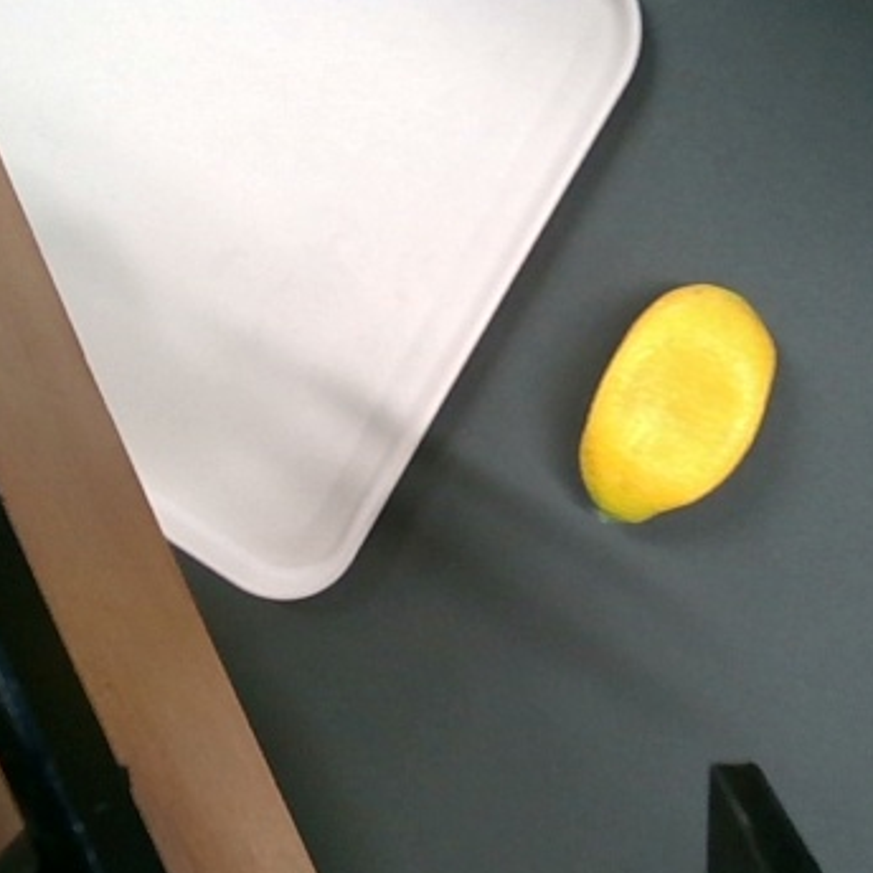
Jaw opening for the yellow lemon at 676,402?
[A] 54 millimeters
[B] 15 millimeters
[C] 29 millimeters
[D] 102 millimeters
[A] 54 millimeters
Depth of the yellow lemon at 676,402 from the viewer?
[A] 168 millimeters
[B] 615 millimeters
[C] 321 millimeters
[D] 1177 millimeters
[C] 321 millimeters
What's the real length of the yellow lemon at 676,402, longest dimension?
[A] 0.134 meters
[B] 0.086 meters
[B] 0.086 meters
